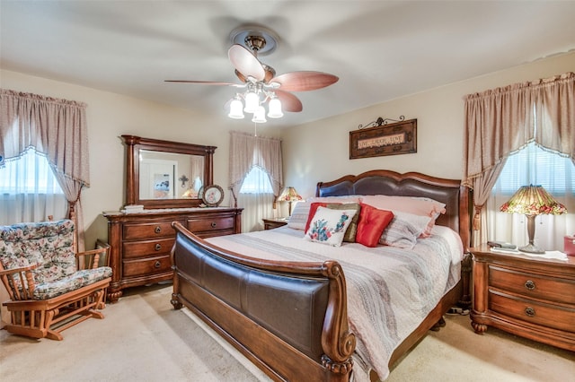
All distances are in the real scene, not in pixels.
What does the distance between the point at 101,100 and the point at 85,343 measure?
267 cm

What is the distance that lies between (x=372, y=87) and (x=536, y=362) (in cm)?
281

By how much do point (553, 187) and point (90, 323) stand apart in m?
4.39

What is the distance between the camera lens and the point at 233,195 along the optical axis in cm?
434

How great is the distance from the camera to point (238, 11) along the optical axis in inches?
66.8

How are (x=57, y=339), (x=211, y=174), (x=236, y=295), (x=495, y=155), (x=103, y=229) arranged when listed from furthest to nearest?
(x=211, y=174)
(x=103, y=229)
(x=495, y=155)
(x=57, y=339)
(x=236, y=295)

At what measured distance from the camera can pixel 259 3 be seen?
5.31ft

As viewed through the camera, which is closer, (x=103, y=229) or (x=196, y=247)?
(x=196, y=247)

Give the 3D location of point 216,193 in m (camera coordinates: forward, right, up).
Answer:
(4.07, -1.12, -0.04)

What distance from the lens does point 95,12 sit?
172 centimetres

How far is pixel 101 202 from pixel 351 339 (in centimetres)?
335

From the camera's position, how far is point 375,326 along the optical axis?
1.37 meters

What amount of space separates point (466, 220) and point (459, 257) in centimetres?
43

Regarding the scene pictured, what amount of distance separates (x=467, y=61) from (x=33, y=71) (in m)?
4.26

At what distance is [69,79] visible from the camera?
9.23 feet

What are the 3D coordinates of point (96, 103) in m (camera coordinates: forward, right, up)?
(3.12, -2.32, 1.07)

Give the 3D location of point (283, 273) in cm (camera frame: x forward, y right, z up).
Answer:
(135, -2, -43)

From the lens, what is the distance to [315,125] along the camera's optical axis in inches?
173

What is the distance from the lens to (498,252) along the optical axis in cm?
216

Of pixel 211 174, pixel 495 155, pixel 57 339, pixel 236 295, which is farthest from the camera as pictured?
pixel 211 174

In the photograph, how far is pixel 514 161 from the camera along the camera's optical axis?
8.19 ft

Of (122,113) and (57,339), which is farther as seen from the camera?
(122,113)

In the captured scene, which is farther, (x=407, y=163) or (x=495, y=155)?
(x=407, y=163)
